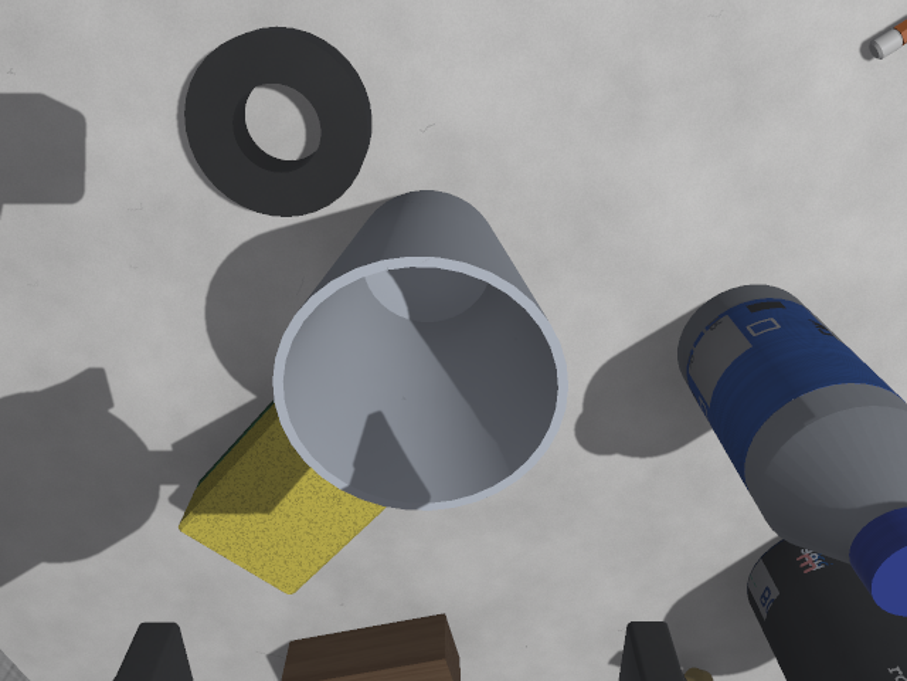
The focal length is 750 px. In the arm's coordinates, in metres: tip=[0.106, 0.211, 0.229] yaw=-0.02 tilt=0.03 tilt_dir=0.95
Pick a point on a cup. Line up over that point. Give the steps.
Cup: at (421, 362)
Going straight down, the gripper lands at: (425, 269)
Offset right in the image: about -0.001 m
Offset up in the image: about -0.029 m
Image right, in the arm's axes = (cos(yaw), sin(yaw)) = (cos(-0.02), sin(-0.02)) = (1.000, -0.020)
Image up, in the arm's axes = (-sin(yaw), cos(yaw)) = (0.020, 1.000)
Move = offset right * image right + offset up * image up = -0.001 * (1.000, -0.020) + (-0.029) * (0.020, 1.000) = (-0.002, -0.029) m
Target = tip + move = (0.106, 0.211) + (-0.002, -0.029) = (0.104, 0.182) m
Length of the move = sqrt((-0.002)^2 + (-0.029)^2) = 0.029 m
Lined up already (within 0.02 m)? 0.029 >= 0.02, so no
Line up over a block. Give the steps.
Block: at (377, 653)
Going straight down, the gripper lands at: (425, 269)
Offset right in the image: about -0.030 m
Offset up in the image: about -0.214 m
Image right, in the arm's axes = (cos(yaw), sin(yaw)) = (cos(-0.02), sin(-0.02)) = (1.000, -0.020)
Image up, in the arm's axes = (-sin(yaw), cos(yaw)) = (0.020, 1.000)
Move = offset right * image right + offset up * image up = -0.030 * (1.000, -0.020) + (-0.214) * (0.020, 1.000) = (-0.034, -0.213) m
Target = tip + move = (0.106, 0.211) + (-0.034, -0.213) = (0.072, -0.002) m
Length of the move = sqrt((-0.034)^2 + (-0.213)^2) = 0.216 m
Lined up already (within 0.02 m)? 0.216 >= 0.02, so no
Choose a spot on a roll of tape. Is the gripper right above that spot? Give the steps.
Roll of tape: at (234, 142)
Going straight down, the gripper lands at: (425, 269)
Offset right in the image: about -0.068 m
Offset up in the image: about 0.057 m
Image right, in the arm's axes = (cos(yaw), sin(yaw)) = (cos(-0.02), sin(-0.02)) = (1.000, -0.020)
Image up, in the arm's axes = (-sin(yaw), cos(yaw)) = (0.020, 1.000)
Move = offset right * image right + offset up * image up = -0.068 * (1.000, -0.020) + 0.057 * (0.020, 1.000) = (-0.067, 0.058) m
Target = tip + move = (0.106, 0.211) + (-0.067, 0.058) = (0.039, 0.269) m
Length of the move = sqrt((-0.067)^2 + 0.058^2) = 0.089 m
Lined up (within 0.02 m)? 0.089 >= 0.02, so no
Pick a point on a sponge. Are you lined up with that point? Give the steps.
Sponge: at (272, 508)
Going straight down, the gripper lands at: (425, 269)
Offset right in the image: about -0.070 m
Offset up in the image: about -0.101 m
Image right, in the arm's axes = (cos(yaw), sin(yaw)) = (cos(-0.02), sin(-0.02)) = (1.000, -0.020)
Image up, in the arm's axes = (-sin(yaw), cos(yaw)) = (0.020, 1.000)
Move = offset right * image right + offset up * image up = -0.070 * (1.000, -0.020) + (-0.101) * (0.020, 1.000) = (-0.072, -0.100) m
Target = tip + move = (0.106, 0.211) + (-0.072, -0.100) = (0.034, 0.111) m
Length of the move = sqrt((-0.072)^2 + (-0.100)^2) = 0.123 m
Lined up (within 0.02 m)? 0.123 >= 0.02, so no
